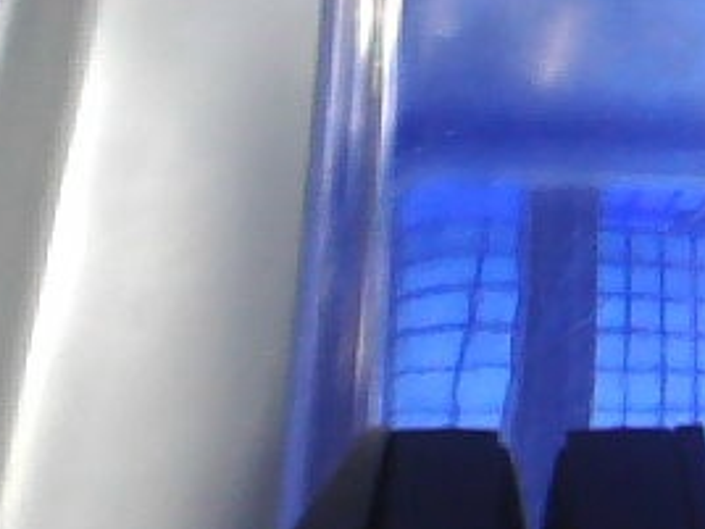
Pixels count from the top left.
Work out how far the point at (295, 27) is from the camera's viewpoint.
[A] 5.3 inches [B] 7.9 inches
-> [B] 7.9 inches
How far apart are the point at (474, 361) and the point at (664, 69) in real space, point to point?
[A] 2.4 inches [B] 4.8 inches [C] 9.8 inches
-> [A] 2.4 inches
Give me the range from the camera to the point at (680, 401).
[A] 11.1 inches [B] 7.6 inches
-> [B] 7.6 inches
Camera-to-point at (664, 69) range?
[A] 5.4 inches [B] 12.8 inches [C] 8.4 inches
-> [C] 8.4 inches
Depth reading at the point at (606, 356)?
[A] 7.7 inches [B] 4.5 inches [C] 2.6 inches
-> [A] 7.7 inches
